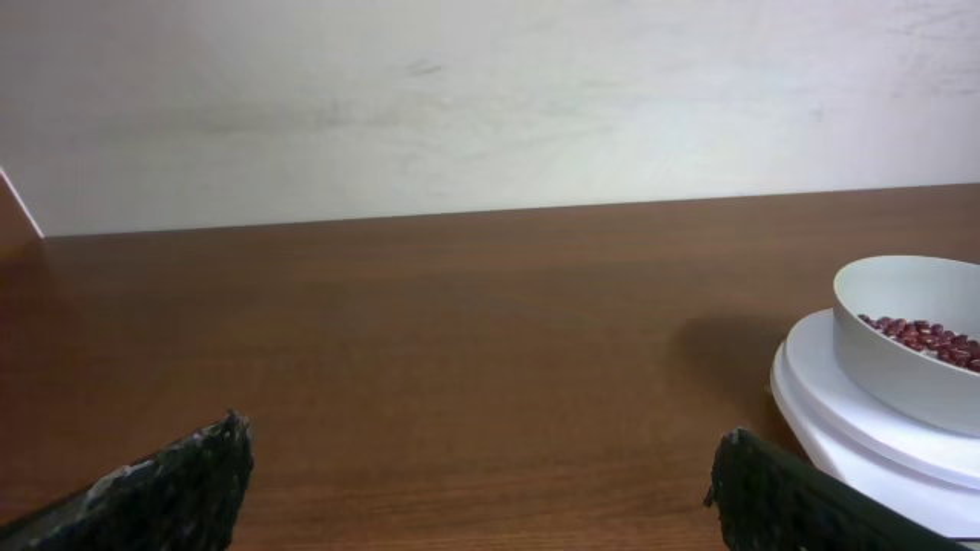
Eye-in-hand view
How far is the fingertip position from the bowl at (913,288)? around 34.8 centimetres
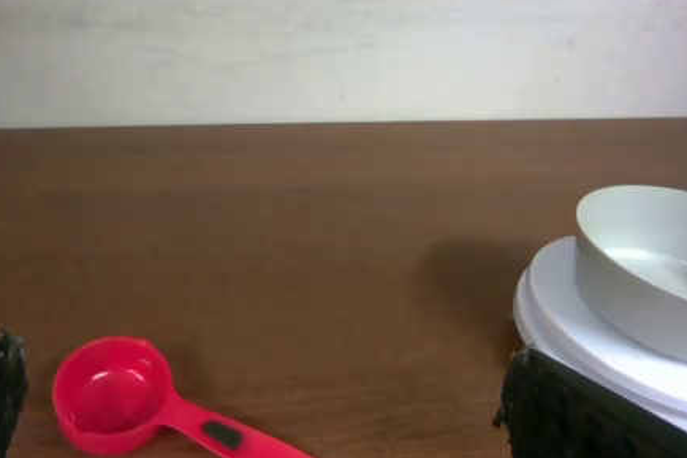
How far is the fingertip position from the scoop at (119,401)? around 21.4 centimetres
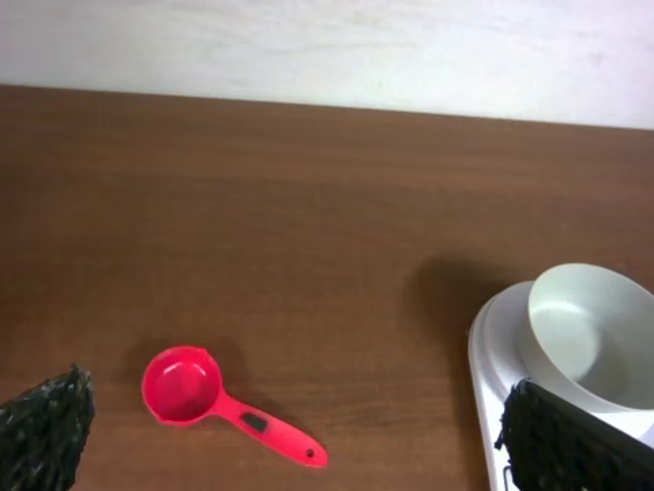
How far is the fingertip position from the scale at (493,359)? around 30.9 centimetres
